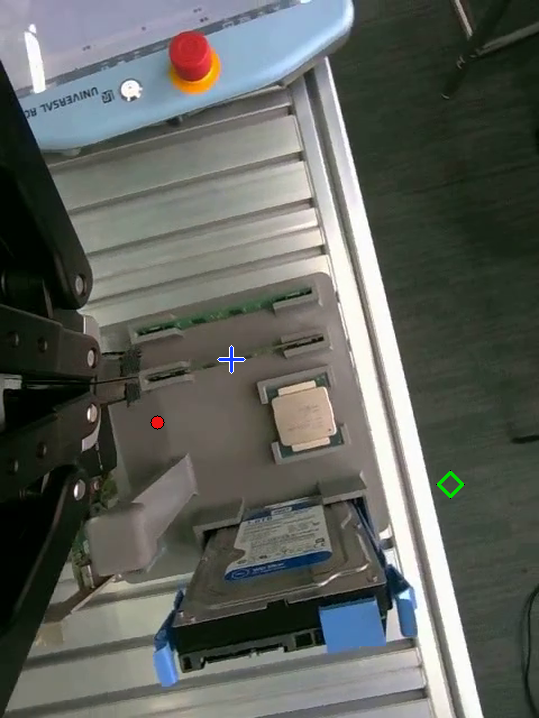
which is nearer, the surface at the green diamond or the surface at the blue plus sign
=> The surface at the blue plus sign.
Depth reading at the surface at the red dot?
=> 35.1 cm.
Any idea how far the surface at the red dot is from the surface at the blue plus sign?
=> 7.8 cm.
